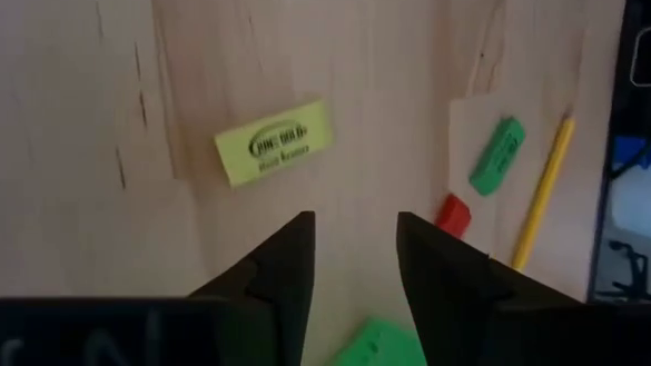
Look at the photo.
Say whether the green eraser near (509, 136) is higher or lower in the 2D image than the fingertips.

higher

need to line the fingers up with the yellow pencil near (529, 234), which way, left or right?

right

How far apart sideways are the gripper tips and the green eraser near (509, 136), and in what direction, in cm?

right 10.0

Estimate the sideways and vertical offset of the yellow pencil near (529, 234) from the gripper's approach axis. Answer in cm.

right 13.2, then down 7.6

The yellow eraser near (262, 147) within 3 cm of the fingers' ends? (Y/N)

N

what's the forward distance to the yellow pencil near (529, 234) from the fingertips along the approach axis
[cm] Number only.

12.9

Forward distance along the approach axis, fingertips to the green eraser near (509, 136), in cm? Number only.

11.8

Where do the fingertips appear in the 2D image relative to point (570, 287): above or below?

above

